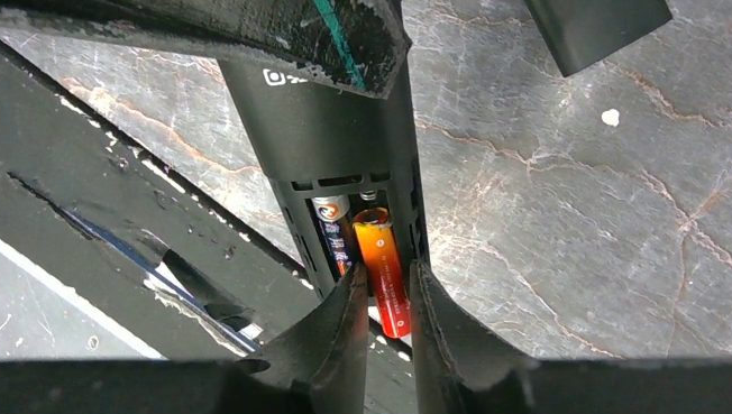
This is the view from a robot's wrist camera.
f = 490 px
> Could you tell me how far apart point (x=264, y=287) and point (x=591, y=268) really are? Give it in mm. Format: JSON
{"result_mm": 167}
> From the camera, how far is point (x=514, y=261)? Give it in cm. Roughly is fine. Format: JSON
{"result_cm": 22}
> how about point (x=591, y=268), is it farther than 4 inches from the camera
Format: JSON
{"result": true}
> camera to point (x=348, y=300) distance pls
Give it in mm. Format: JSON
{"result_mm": 110}
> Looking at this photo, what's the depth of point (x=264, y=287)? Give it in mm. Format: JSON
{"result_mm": 268}
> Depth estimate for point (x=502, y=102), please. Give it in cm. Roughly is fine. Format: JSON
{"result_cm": 20}
